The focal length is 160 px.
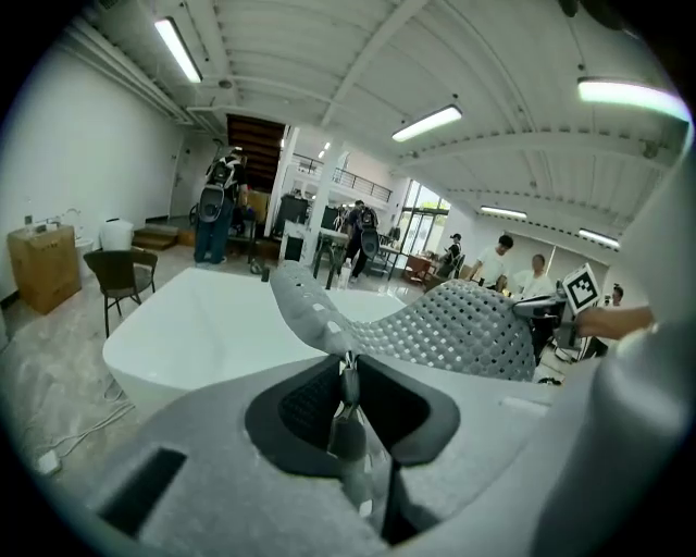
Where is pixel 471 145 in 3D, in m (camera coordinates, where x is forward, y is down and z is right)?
(1.656, -1.866, 1.817)

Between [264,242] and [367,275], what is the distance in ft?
7.581

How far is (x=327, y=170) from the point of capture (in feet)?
9.179

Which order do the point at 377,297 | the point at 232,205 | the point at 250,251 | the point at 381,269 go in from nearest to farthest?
the point at 377,297, the point at 232,205, the point at 250,251, the point at 381,269

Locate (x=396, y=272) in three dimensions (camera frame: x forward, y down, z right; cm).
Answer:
(435.0, -2.3, 136.4)

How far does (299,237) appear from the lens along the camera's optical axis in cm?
267.0

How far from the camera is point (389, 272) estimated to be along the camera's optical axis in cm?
399.8

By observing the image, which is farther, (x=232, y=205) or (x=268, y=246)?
(x=268, y=246)

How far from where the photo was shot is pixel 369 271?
3891 millimetres

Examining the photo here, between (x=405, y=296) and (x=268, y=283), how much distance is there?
2837 mm

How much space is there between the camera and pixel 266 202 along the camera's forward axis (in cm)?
270.2

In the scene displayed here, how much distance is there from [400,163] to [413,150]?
48.4 cm

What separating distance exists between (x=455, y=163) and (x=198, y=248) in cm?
470.8

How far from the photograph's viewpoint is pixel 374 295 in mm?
1238

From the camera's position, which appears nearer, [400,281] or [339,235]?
[339,235]

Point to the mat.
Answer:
(457, 327)

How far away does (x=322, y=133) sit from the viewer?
8.105 feet

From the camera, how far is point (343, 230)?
3404 millimetres
